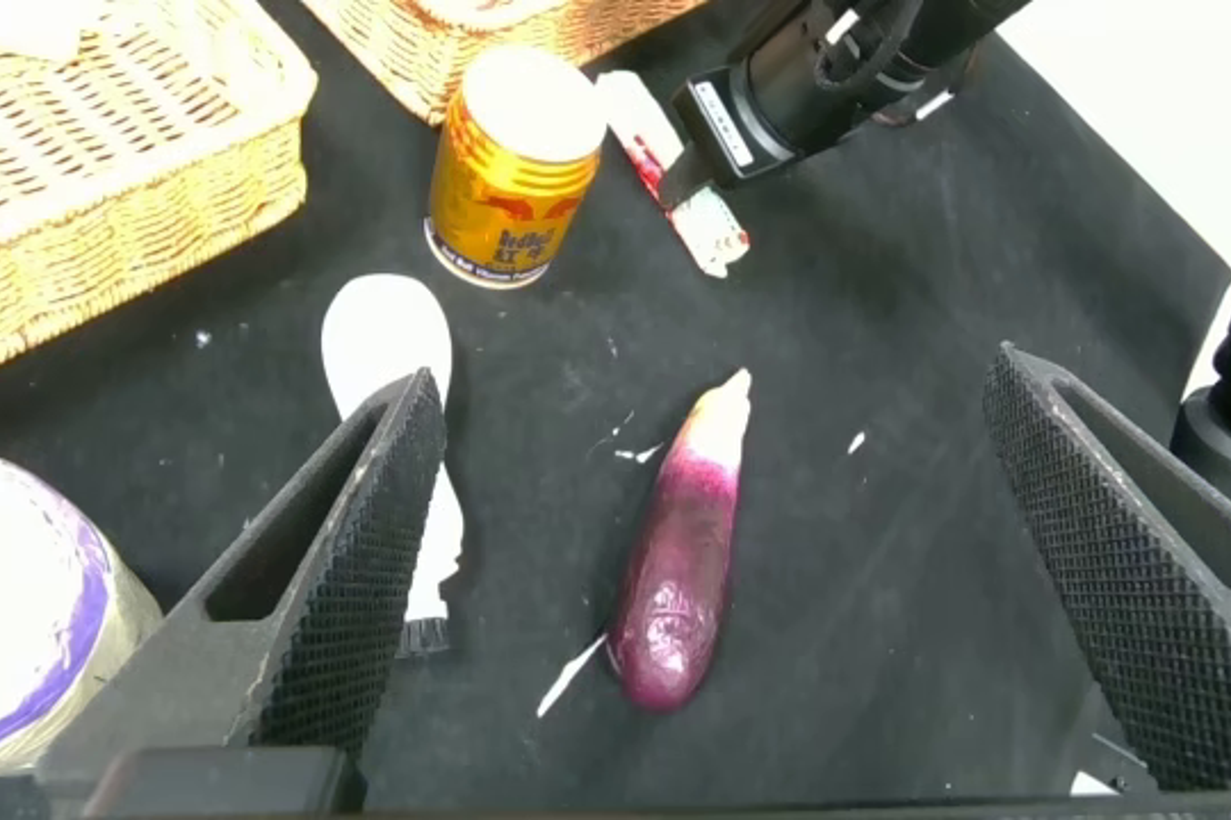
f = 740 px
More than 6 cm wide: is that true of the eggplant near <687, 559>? no
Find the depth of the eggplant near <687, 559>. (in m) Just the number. 0.288
